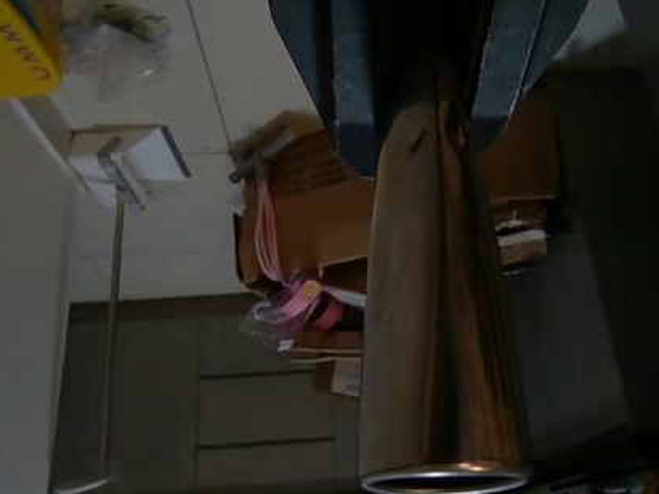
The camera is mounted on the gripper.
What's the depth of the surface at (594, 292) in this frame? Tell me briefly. Roughly 97.8 cm.
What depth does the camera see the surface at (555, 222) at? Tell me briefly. The surface at (555, 222) sits about 109.2 cm away.
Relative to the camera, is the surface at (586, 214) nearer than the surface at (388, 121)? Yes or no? No
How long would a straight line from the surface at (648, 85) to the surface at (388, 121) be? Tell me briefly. ~104.7 cm
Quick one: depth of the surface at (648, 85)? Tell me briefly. 97.2 cm.
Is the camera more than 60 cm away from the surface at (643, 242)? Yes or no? Yes
